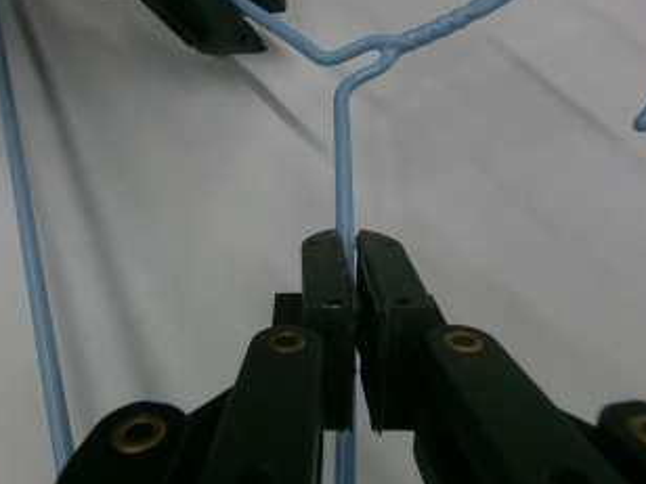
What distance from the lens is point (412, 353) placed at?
7.3 cm

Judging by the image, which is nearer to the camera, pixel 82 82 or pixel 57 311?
pixel 57 311

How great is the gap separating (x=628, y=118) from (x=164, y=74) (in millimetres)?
171

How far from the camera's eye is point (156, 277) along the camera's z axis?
0.467 feet

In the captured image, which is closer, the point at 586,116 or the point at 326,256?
the point at 326,256

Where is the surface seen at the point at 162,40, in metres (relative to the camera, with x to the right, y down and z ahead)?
(-0.062, -0.078, 0.174)

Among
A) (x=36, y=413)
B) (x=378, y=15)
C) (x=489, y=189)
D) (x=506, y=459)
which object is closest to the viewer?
(x=506, y=459)

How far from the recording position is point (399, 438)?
0.128 metres

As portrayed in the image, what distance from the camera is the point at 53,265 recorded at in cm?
14.3

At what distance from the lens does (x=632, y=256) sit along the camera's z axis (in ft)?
0.488

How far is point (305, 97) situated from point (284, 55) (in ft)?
0.069

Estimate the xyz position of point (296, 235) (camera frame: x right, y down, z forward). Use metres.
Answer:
(-0.009, -0.002, 0.148)

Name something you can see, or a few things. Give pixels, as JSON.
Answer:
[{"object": "hanger wire", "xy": [345, 168]}]

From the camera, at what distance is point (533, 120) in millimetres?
165

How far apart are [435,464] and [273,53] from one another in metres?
0.154

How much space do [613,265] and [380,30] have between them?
11.8 centimetres

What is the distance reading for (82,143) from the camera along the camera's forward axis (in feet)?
0.518

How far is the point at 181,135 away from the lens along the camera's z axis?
0.525 ft
